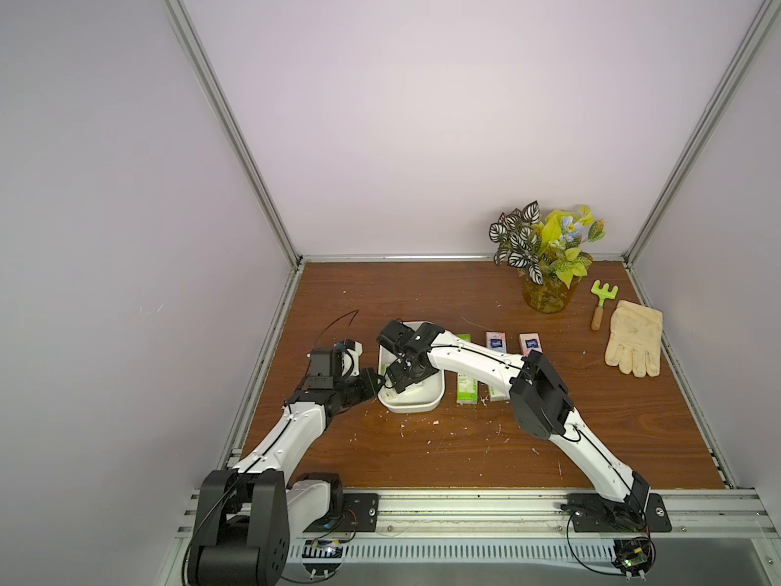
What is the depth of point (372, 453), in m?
0.84
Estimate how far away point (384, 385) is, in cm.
86.4
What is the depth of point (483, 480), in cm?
79.6
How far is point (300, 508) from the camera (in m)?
0.55
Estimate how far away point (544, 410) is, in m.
0.58
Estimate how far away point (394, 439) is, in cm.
85.6
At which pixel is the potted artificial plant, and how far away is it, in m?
(550, 256), 0.930 m
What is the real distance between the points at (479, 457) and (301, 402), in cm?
43.4
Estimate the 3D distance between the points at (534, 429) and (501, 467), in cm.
27.4
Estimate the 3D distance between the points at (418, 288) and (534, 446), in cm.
57.3
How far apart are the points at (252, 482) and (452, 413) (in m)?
0.52
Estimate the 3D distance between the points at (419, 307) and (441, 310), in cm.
7.5
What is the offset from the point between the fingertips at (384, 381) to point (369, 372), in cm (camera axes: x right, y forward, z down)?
-1.9, -9.5, -4.3
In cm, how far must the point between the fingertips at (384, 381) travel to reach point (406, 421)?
11.2
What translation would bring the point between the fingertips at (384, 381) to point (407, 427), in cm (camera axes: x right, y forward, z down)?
5.9, -1.4, 11.0
